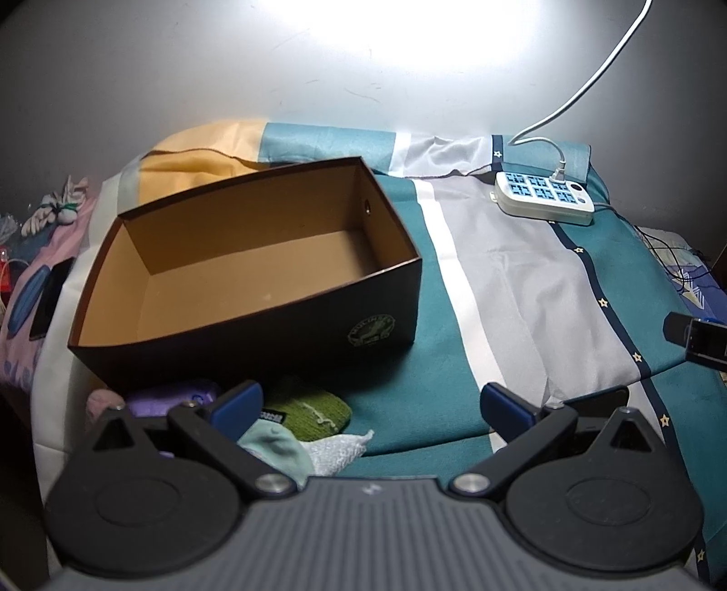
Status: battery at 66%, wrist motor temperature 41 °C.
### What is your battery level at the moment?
66%

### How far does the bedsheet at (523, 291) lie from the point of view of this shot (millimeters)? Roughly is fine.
377 millimetres

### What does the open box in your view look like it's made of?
Cardboard

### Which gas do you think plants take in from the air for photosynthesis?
Carbon dioxide

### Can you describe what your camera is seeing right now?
My gripper is over a surface covered in teal, grey and white fabric, with an open box, some soft items and a white power strip on it.

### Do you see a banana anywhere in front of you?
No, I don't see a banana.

